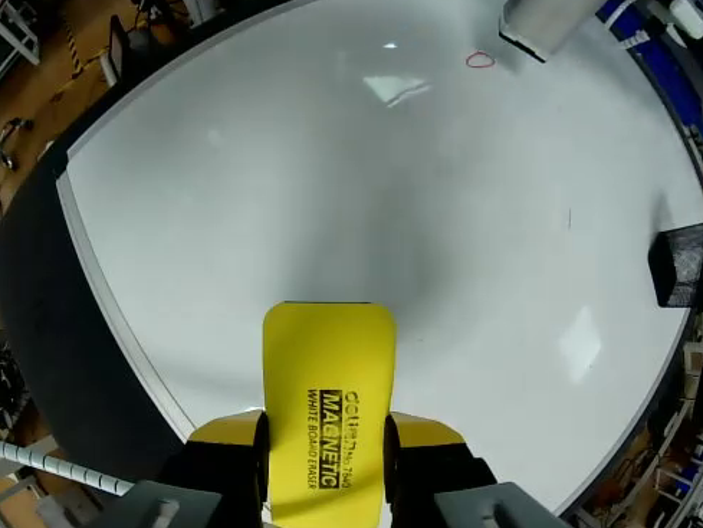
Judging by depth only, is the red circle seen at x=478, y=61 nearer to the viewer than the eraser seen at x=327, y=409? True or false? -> false
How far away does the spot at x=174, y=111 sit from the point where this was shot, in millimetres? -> The spot at x=174, y=111 sits about 189 mm away.
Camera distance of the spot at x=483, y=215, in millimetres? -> The spot at x=483, y=215 sits about 200 mm away.
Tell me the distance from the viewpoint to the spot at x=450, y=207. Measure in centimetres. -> Close to 20 cm.
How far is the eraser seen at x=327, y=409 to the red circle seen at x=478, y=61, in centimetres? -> I get 30 cm.
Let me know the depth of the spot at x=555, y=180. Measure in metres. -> Roughly 0.21 m from the viewpoint.
